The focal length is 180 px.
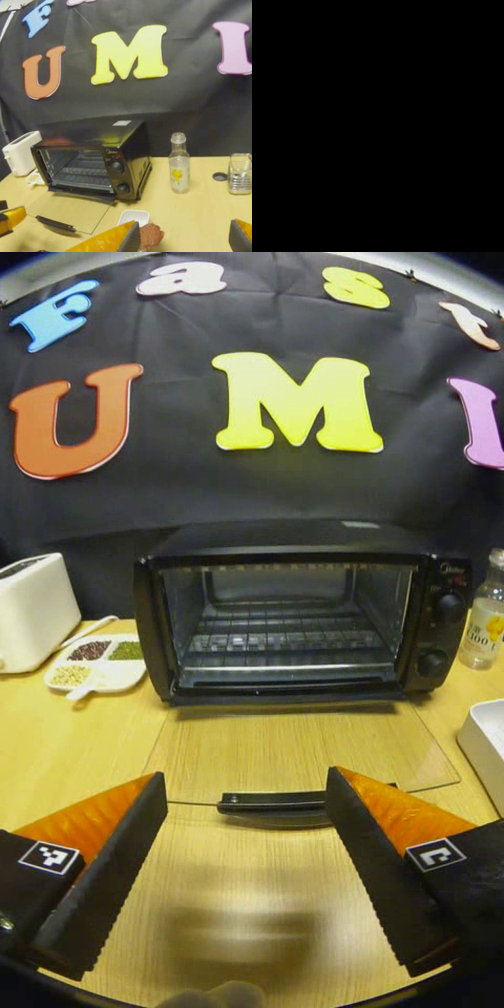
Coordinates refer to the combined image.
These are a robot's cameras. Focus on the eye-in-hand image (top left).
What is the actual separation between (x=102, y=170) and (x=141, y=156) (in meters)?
0.145

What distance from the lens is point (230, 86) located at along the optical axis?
64.0 centimetres

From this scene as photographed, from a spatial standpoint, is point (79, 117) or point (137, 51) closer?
point (137, 51)

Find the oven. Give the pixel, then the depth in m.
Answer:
(91,165), 0.598 m

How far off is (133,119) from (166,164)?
28.2cm

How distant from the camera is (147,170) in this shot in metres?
0.567

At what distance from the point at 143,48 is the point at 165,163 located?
1.869 ft

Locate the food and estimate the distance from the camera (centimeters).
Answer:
[151, 235], 24.5 centimeters

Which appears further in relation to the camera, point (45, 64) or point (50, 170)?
point (45, 64)

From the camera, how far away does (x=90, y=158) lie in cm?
61.0

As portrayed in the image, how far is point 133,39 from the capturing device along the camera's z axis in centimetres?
73.3

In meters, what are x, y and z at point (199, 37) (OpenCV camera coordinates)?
(0.269, -0.450, 0.636)

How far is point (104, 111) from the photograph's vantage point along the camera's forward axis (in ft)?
2.787

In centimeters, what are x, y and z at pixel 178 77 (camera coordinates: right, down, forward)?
(20.4, -23.3, 70.7)

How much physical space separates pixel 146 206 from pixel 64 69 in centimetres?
81.1

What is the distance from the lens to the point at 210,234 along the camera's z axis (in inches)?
11.02

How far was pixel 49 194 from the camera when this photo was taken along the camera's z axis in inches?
22.45

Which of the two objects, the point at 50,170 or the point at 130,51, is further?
the point at 130,51

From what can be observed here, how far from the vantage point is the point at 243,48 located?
1.877 feet
